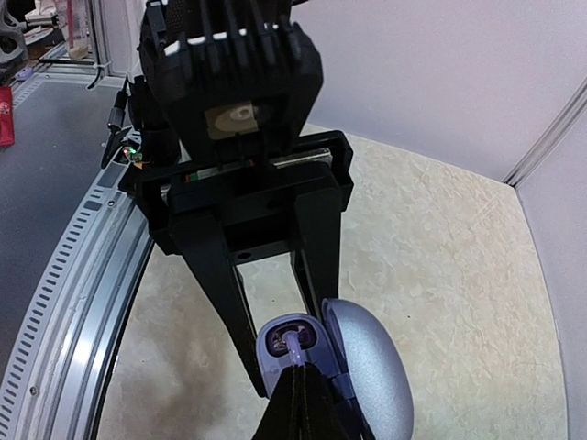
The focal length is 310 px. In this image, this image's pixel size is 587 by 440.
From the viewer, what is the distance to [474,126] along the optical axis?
1.921 feet

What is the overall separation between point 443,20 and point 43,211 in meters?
0.719

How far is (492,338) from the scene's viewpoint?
1.291ft

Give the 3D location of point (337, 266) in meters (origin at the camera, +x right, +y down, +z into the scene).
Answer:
(0.017, 0.019, 0.121)

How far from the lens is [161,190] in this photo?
129 mm

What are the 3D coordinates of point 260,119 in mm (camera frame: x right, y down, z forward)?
(-8, -25, 76)

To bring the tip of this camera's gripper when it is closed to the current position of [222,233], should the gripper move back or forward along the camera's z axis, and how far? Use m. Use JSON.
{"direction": "forward", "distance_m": 0.024}

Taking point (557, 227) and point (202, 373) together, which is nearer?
point (202, 373)

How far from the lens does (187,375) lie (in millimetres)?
298

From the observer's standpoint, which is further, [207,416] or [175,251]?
[207,416]

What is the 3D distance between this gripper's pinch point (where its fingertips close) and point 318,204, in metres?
0.066

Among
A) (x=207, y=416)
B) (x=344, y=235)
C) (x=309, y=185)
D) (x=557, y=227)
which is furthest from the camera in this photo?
(x=557, y=227)

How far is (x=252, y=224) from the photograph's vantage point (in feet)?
0.502

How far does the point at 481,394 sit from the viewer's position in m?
0.338

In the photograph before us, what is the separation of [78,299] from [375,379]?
0.374 meters

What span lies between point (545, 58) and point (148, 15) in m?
0.664

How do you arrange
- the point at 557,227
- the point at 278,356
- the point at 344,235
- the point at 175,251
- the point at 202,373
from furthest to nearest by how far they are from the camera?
the point at 557,227
the point at 344,235
the point at 202,373
the point at 175,251
the point at 278,356

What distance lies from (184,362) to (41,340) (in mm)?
186

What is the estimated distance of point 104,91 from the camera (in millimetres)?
539

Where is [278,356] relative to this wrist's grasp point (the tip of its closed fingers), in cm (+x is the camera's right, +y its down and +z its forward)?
(-0.7, -0.5, 0.7)

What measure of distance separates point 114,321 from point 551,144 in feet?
2.901

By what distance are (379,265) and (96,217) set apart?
1.334ft

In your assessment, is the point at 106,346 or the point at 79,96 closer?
the point at 106,346

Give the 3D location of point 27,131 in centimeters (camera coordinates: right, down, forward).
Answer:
(-52.3, -17.1, 44.1)

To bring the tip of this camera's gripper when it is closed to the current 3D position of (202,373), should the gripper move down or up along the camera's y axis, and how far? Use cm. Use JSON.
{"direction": "down", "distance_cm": 11.7}

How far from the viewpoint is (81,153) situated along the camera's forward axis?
43.7 cm

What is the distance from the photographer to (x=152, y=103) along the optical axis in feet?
1.122
